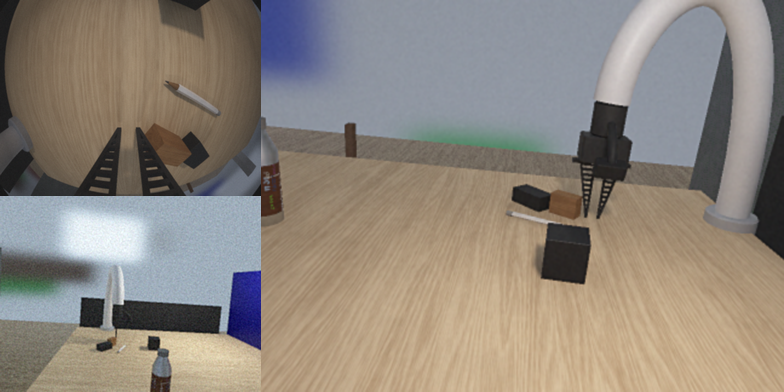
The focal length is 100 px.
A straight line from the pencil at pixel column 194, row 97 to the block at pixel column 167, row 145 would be 6.2 cm long.
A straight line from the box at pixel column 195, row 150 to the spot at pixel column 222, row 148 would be 17.1 cm long.
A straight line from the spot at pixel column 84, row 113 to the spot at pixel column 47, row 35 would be 11.7 cm long.
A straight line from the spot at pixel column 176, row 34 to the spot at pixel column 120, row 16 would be 6.3 cm long.
